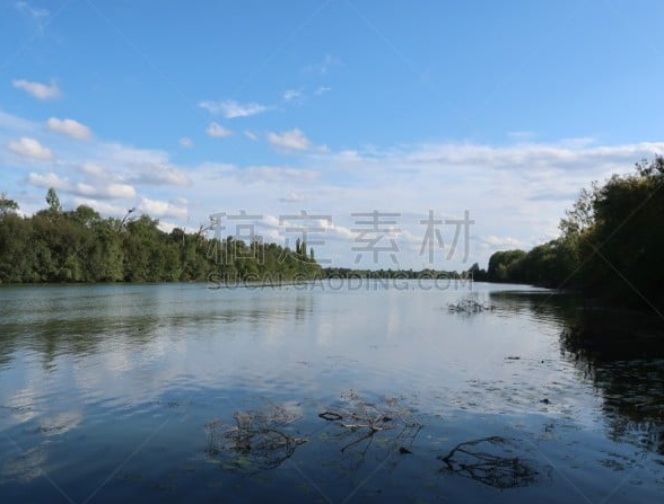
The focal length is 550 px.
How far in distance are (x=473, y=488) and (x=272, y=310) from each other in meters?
44.2

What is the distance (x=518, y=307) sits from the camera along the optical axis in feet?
214

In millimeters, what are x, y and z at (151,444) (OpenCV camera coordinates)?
(-4079, 4383, 12448)

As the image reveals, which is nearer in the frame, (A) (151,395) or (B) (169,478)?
(B) (169,478)

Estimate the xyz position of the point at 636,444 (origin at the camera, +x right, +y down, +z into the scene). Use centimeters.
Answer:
(720, 458, 1283)

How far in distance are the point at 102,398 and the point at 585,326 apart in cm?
3663

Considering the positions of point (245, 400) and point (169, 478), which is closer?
point (169, 478)

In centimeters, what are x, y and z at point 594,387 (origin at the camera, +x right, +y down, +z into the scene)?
(948, 490, 1960)

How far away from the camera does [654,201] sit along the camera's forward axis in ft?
181

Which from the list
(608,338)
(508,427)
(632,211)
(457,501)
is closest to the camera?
(457,501)

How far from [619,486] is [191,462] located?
8.39 meters

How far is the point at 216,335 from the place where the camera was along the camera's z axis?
109 feet

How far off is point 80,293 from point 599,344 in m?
70.2

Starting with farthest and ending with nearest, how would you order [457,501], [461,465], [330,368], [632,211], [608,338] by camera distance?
[632,211] > [608,338] > [330,368] > [461,465] > [457,501]

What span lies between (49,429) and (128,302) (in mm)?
52113

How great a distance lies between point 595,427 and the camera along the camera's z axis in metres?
14.3

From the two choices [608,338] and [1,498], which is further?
[608,338]

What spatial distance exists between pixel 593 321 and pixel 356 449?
39348mm

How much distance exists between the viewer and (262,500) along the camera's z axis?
9.42 meters

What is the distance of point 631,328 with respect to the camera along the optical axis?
39.3 m

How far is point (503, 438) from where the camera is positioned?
13047 mm

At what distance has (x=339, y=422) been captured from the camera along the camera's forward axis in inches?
565

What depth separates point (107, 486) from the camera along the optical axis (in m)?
10.1
